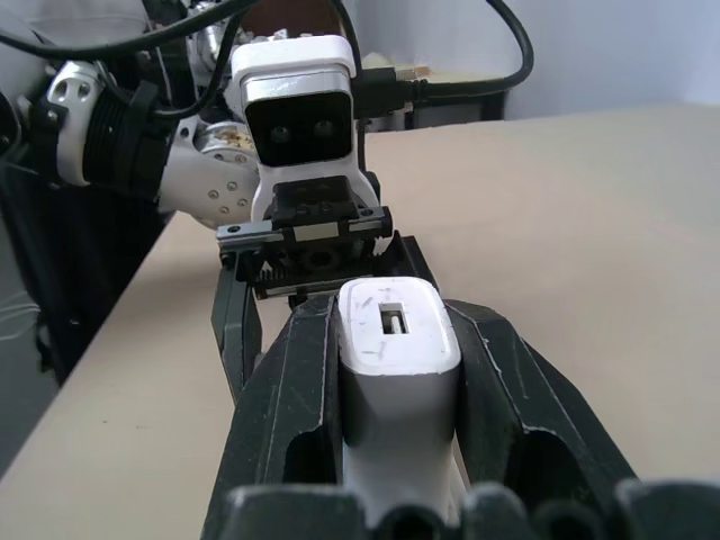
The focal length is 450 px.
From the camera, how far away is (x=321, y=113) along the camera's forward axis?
168 millimetres

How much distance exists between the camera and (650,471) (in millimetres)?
160

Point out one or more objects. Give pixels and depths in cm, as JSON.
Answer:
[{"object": "white charger", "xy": [394, 339], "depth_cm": 8.1}]

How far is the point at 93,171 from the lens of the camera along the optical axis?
0.250m

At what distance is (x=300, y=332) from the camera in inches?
2.97

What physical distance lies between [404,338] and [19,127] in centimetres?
25.1

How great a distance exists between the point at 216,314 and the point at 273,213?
49mm

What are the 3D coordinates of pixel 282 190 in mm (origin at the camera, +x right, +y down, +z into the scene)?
(-31, -34, 192)

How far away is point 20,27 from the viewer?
0.749ft

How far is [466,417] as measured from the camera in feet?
0.248

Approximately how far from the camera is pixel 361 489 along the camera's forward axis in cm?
8.7

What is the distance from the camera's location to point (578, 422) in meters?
0.061

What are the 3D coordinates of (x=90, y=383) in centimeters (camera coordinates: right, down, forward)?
(-13.3, 5.7, 22.2)

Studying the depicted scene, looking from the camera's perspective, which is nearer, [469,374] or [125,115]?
[469,374]

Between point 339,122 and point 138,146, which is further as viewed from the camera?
point 138,146

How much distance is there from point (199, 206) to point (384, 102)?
141mm

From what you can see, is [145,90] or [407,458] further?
[145,90]

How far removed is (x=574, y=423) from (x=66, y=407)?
228 mm
